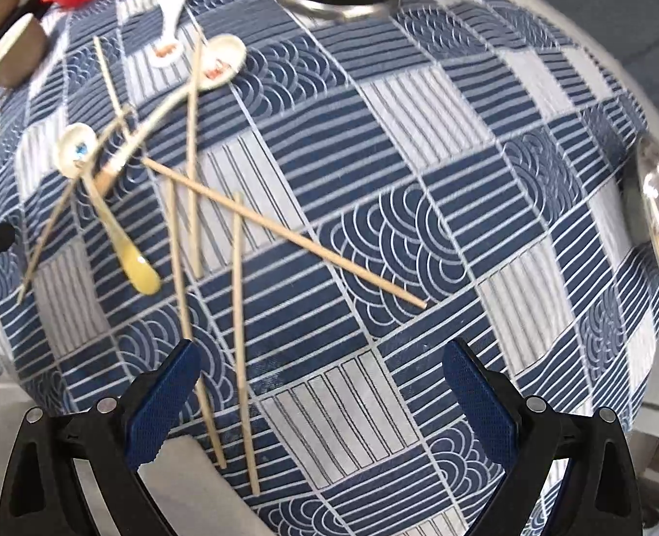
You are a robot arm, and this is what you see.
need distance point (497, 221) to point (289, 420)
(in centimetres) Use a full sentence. The distance separating point (497, 221) and point (289, 420) is roughly 17.8 cm.
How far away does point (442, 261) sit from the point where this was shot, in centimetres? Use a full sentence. Along the camera's viewing axis, point (442, 261) is 16.8 cm out.
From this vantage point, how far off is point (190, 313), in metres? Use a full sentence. Point (190, 313) has a depth from the camera of 0.159 m.
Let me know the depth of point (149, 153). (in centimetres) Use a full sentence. Point (149, 153) lies at roughly 16.4 cm from the camera.
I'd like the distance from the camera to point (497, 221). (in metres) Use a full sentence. Along the camera's viewing axis, point (497, 221) is 0.172 m out.
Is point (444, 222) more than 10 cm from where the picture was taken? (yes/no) Yes.
